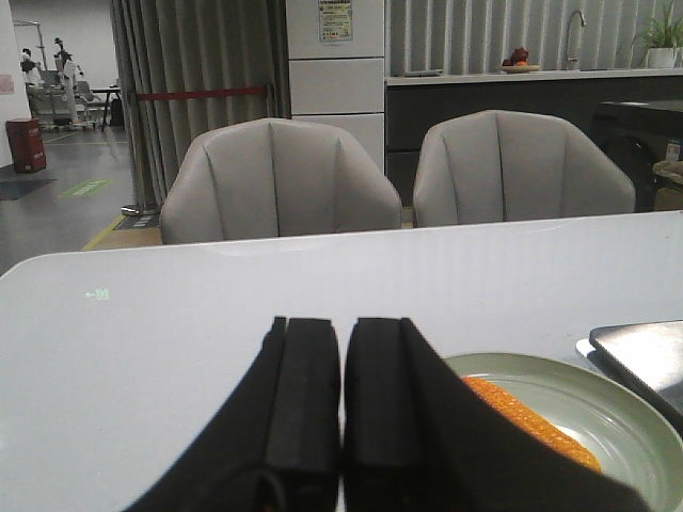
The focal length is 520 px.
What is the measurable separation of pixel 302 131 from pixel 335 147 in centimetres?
8.5

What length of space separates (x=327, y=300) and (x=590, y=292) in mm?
319

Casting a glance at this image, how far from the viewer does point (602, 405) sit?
0.404 m

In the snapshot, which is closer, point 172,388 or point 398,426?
point 398,426

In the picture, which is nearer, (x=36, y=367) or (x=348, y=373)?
(x=348, y=373)

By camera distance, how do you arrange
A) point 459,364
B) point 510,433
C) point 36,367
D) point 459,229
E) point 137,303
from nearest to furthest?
point 510,433 → point 459,364 → point 36,367 → point 137,303 → point 459,229

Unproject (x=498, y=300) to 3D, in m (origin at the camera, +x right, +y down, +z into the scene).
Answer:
(0.186, 0.081, 0.625)

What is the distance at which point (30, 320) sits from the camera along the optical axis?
2.006ft

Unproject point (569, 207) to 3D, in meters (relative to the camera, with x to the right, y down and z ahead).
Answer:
(0.508, -0.056, 1.179)

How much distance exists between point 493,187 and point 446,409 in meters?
1.194

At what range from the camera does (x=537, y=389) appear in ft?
1.421

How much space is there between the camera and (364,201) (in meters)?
1.096

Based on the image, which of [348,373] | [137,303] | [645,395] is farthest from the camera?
[137,303]

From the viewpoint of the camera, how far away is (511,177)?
1.217 meters

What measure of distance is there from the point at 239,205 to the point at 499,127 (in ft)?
2.064

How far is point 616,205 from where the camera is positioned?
1118 millimetres

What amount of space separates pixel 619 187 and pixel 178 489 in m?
1.220

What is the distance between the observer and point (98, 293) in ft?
2.206

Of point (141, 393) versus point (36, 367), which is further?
point (36, 367)

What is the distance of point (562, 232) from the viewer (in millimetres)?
861

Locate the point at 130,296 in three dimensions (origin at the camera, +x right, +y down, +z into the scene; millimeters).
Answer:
(-267, 80, 665)

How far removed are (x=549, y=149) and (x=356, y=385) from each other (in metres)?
1.215

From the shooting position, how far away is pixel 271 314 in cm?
60.8
